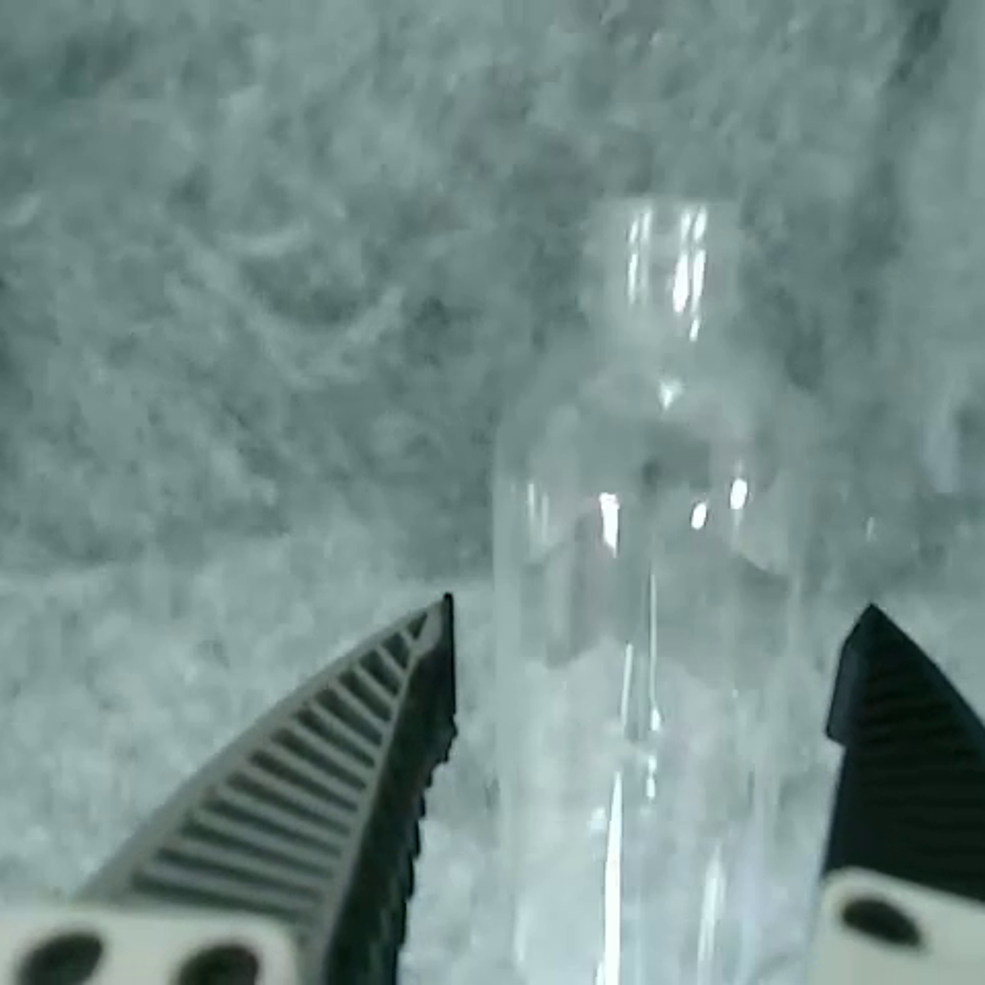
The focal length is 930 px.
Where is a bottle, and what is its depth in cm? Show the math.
Position in the image: (596, 456)
Opposite edges: (496, 590), (797, 593)
Size in pixels = sqrt((797 - 496)^2 + (593 - 590)^2) = 301 px
True size: about 4.5 cm
Depth = focal length * true size / size in pixels = 930 * 4.5 / 301 = 13.9 cm
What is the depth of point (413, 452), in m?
0.12
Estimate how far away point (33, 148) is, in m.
0.10
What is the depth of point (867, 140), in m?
0.11
